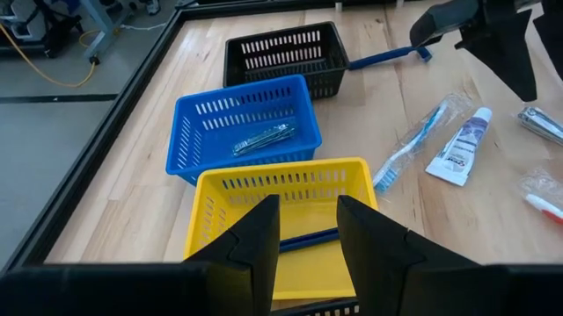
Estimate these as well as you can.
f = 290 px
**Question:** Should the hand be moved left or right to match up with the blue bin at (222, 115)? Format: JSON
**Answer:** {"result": "left"}

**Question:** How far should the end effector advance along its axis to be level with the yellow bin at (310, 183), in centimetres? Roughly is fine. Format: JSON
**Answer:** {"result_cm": 15}

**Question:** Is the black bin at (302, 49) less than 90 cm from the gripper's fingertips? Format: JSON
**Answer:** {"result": true}

